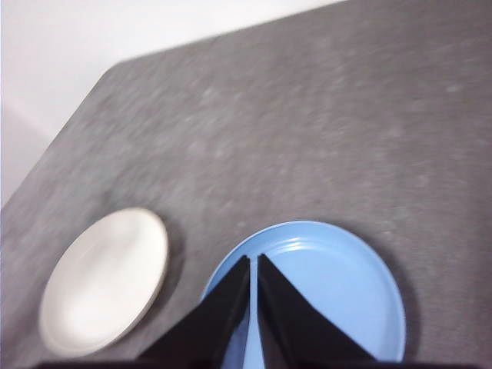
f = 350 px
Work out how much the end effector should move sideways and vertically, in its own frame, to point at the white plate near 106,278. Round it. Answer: In gripper coordinates, pointing the fingers straight at the white plate near 106,278 calls for a shift of 20 centimeters to the left and 22 centimeters down.
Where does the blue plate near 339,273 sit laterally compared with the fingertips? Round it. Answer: For the blue plate near 339,273: 8 centimeters to the right.
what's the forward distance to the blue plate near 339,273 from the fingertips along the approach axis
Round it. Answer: Approximately 18 centimeters.
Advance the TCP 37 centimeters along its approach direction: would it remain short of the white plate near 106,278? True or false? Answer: false
